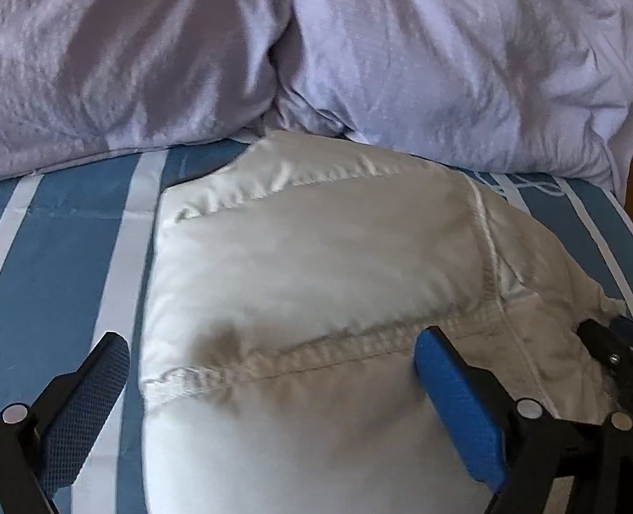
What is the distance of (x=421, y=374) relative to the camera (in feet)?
0.369

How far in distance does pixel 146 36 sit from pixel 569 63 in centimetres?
45.6

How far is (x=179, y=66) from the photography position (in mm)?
274

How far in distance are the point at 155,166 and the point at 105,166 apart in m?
0.052

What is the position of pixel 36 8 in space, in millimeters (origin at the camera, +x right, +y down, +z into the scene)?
(-223, -201, 186)

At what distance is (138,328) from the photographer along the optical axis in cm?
22.6

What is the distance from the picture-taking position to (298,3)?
0.281 m

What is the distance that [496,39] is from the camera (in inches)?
11.12

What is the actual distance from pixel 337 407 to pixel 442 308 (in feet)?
0.172

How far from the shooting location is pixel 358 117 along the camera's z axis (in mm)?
342

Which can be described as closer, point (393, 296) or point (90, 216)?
point (393, 296)

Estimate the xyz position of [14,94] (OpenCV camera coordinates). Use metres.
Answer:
(-0.256, -0.138, 0.218)

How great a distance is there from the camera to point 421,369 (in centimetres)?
11.2

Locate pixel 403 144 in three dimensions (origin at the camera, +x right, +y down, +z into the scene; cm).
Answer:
(9.1, -11.3, 36.3)

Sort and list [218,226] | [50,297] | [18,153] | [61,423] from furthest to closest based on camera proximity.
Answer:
1. [18,153]
2. [50,297]
3. [218,226]
4. [61,423]

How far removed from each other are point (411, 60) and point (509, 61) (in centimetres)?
11.7

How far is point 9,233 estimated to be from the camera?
24.3 cm

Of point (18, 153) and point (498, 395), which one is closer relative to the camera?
point (498, 395)

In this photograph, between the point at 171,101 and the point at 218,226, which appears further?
the point at 171,101

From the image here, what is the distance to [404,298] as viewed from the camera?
0.420 feet

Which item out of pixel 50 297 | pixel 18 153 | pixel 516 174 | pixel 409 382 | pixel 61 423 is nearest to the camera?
pixel 61 423

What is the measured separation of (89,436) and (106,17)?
301mm
